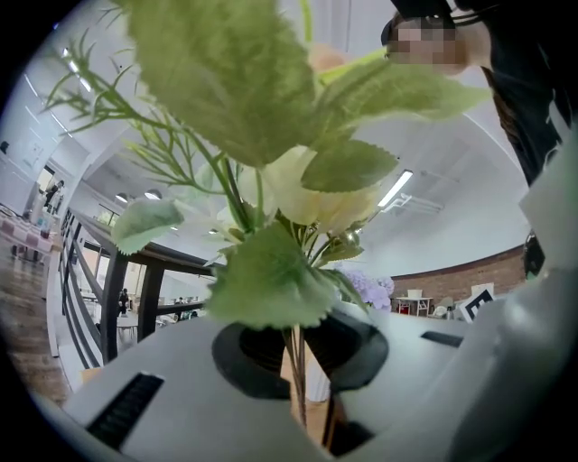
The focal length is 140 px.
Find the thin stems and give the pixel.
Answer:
[295,362]

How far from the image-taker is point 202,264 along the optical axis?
59.1 cm

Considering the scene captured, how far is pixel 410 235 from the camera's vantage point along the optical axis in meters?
3.328

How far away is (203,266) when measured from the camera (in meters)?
0.597
